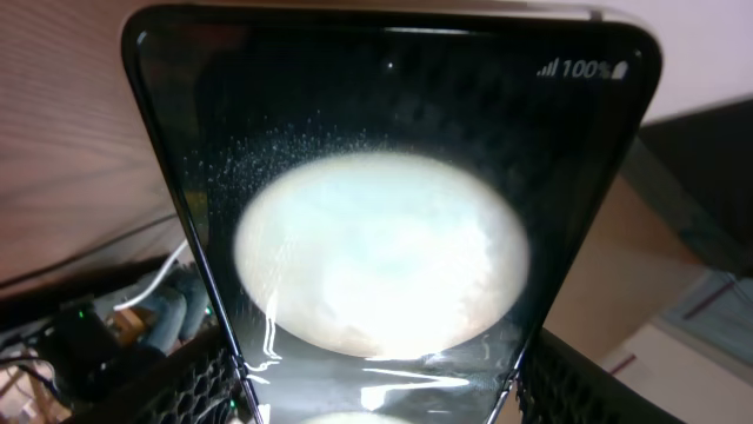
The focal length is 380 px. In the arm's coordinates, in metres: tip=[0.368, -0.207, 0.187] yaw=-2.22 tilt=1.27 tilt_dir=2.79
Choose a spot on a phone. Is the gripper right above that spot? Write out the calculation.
Phone: pixel (388, 224)
Where the gripper would land: (375, 347)
Gap right in the image ≈ 0.024 m
Gap up in the image ≈ 0.025 m
Image right, in the arm's axes = (cos(yaw), sin(yaw)) = (cos(-2.22), sin(-2.22)) = (-0.605, -0.797)
Image up, in the arm's axes = (-sin(yaw), cos(yaw)) = (0.797, -0.605)
Move = gap right × image right + gap up × image up = 0.024 × (-0.605, -0.797) + 0.025 × (0.797, -0.605) = (0.005, -0.034) m
Goal = tip + move = (0.368, -0.207) + (0.005, -0.034) = (0.373, -0.241) m
Length of the move = √(0.005² + (-0.034)²) = 0.034 m
Lined up (within 0.02 m)? 0.034 ≥ 0.02, so no
